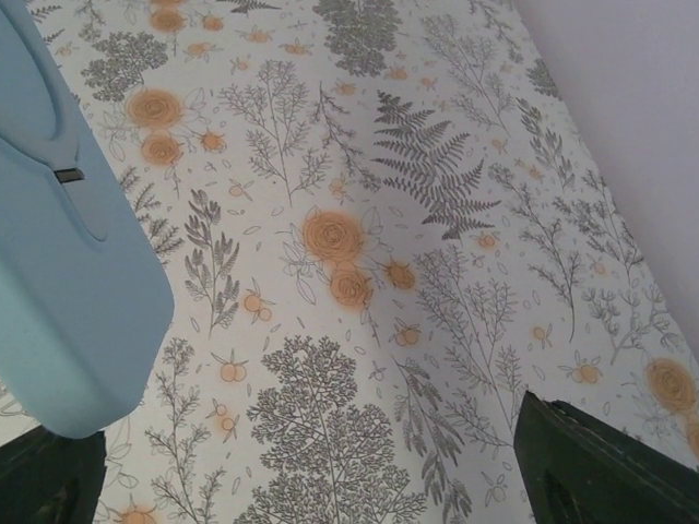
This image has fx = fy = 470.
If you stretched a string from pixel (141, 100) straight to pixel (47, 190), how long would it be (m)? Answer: Roughly 0.308 metres.
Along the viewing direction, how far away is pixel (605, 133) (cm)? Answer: Roughly 44.9 centimetres.
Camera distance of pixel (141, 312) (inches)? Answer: Roughly 4.2 inches.
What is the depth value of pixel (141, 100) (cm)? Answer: Roughly 35.5 centimetres.
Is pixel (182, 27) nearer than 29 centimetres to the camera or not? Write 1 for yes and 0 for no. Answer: 0
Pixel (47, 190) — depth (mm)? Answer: Roughly 87 millimetres.
